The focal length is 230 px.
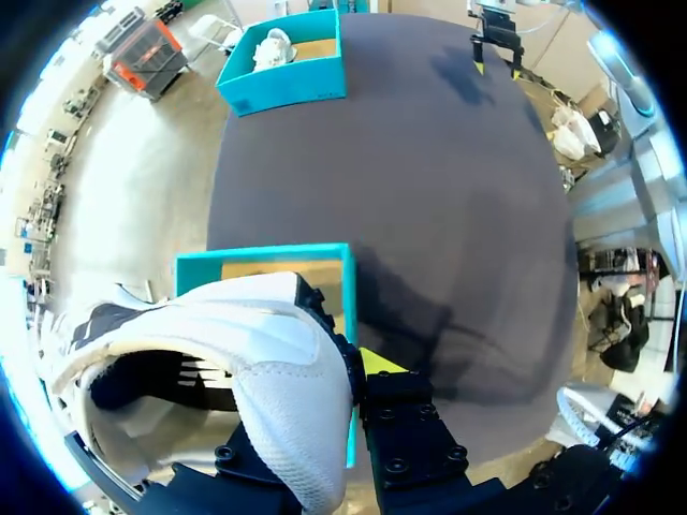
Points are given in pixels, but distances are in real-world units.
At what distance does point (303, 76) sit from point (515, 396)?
92.0cm

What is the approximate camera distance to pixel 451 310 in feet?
1.335

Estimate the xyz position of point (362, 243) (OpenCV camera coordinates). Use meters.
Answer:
(0.039, -0.038, 0.433)

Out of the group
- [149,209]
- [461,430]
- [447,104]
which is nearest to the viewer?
[461,430]

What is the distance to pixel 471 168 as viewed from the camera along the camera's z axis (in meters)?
0.424

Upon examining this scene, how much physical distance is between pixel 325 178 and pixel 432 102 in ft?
1.175

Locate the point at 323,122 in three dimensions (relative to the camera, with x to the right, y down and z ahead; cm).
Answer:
(-4.3, -33.1, 46.4)

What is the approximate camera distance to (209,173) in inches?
54.28

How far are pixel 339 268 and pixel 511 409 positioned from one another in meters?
0.575

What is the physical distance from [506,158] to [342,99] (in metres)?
0.441

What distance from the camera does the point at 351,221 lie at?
0.438 metres

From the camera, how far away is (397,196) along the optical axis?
1.423 ft

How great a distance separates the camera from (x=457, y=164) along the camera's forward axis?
42.8 cm

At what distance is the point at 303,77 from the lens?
15.00 inches

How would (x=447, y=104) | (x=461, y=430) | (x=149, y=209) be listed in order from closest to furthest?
(x=461, y=430), (x=447, y=104), (x=149, y=209)

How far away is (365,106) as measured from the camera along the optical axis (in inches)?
18.05

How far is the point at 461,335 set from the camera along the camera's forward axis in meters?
0.401

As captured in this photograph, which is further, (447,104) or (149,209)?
(149,209)

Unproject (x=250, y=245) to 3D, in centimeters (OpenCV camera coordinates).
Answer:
(-19.3, -3.7, 45.4)

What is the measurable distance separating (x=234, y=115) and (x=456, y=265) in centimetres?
68.9

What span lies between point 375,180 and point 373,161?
1.85 inches
